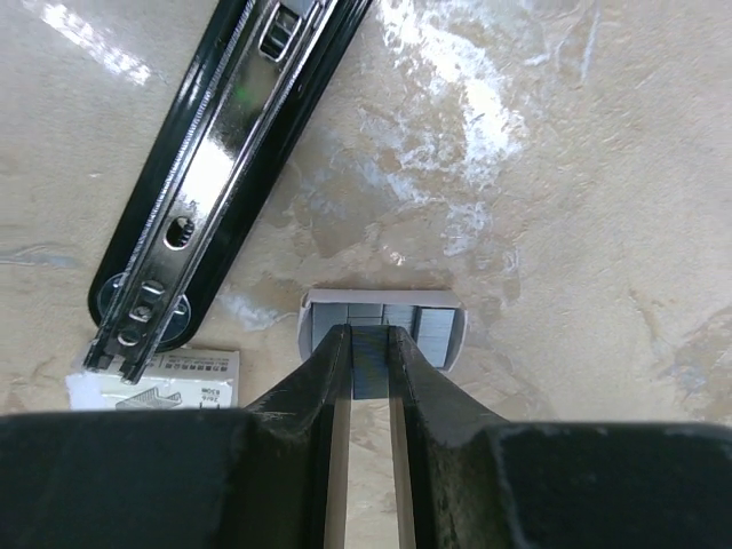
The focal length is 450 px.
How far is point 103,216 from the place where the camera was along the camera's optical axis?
0.140 meters

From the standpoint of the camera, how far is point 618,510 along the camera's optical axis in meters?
0.029

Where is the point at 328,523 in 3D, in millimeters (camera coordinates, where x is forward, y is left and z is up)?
(71, 7, -38)

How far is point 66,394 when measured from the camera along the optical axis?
17.1 centimetres

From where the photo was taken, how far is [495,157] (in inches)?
5.78

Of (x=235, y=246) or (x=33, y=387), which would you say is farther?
(x=33, y=387)

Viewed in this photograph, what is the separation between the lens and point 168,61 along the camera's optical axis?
12.1 cm

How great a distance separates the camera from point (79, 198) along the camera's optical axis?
13.6cm

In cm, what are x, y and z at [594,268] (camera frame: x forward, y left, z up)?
(17.4, -8.5, 0.5)

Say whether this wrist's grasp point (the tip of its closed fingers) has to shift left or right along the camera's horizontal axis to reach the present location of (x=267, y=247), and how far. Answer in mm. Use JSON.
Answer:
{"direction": "left", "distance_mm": 35}

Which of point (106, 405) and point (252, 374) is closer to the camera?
point (106, 405)

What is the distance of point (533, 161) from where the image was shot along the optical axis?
14.9 centimetres

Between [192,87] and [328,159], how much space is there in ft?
0.140

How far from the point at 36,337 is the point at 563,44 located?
0.200 metres

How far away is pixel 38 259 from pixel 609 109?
0.191 metres

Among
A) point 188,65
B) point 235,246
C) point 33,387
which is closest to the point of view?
point 188,65

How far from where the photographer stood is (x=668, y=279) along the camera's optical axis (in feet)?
0.595

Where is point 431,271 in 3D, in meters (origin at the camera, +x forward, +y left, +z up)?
(0.165, -0.021, 0.004)

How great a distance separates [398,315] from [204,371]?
0.072 metres

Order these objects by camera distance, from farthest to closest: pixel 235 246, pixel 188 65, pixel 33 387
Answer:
pixel 33 387, pixel 235 246, pixel 188 65

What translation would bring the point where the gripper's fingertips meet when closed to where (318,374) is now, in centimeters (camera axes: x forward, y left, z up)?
(-5.0, 1.1, -0.3)

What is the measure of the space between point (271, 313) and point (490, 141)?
0.096 meters

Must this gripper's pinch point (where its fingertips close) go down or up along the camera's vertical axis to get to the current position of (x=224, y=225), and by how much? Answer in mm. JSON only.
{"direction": "up", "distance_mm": 35}

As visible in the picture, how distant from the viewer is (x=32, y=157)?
12.9 centimetres

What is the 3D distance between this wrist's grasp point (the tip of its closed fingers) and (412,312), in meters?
0.021
